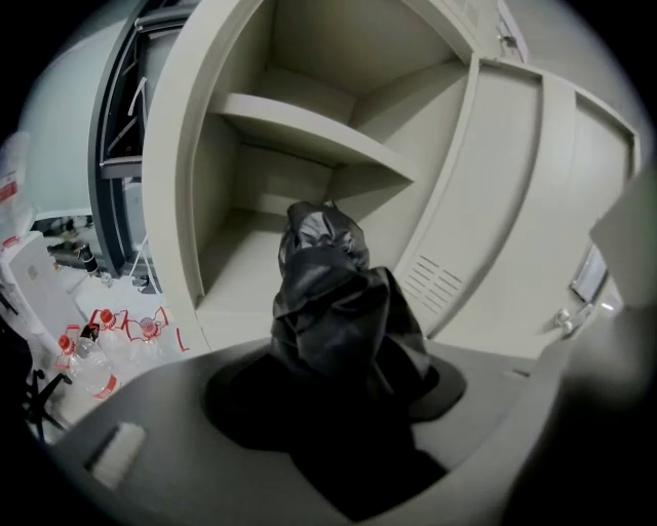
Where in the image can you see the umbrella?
[330, 299]

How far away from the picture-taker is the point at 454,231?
15.8 centimetres

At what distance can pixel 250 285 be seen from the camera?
0.19m

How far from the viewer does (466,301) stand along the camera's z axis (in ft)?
0.49

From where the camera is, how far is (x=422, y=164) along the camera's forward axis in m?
0.19

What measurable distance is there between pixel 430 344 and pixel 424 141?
0.28 meters

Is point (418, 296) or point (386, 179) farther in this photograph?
point (386, 179)

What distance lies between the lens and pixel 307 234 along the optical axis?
121 mm

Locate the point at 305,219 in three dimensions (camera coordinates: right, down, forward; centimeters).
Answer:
(-2.0, -3.5, 12.4)

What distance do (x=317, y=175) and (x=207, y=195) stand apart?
14.13 inches

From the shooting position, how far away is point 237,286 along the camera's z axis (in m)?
0.18

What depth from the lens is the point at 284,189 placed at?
1.509ft

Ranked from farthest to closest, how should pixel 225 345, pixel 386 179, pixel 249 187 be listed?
pixel 249 187
pixel 386 179
pixel 225 345

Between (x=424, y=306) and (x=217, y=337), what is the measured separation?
0.912ft

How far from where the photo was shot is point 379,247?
0.911 ft

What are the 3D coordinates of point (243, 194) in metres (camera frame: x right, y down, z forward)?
(-0.268, -0.208, 0.422)

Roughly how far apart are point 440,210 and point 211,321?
0.30 meters

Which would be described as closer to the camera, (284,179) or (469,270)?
(469,270)
